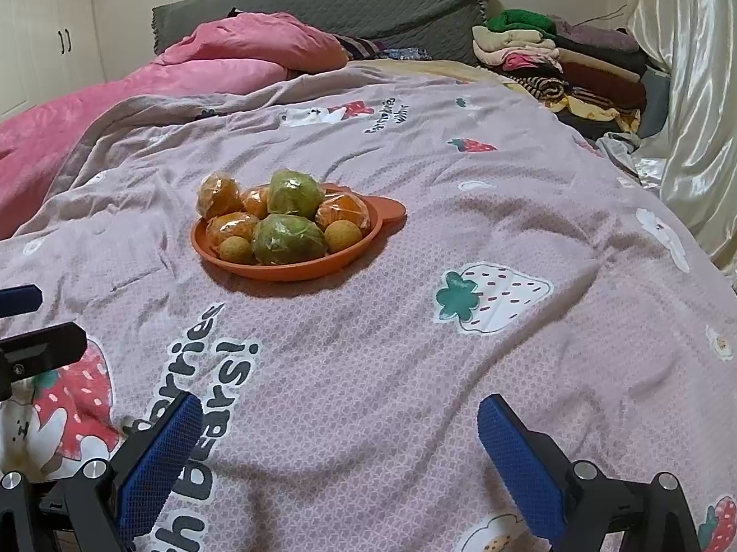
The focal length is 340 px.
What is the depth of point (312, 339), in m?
0.191
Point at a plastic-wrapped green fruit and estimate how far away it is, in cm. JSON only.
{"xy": [282, 237], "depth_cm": 20.8}
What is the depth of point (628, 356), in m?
0.155
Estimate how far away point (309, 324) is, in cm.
19.6
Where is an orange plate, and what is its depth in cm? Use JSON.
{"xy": [385, 210], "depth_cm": 25.3}
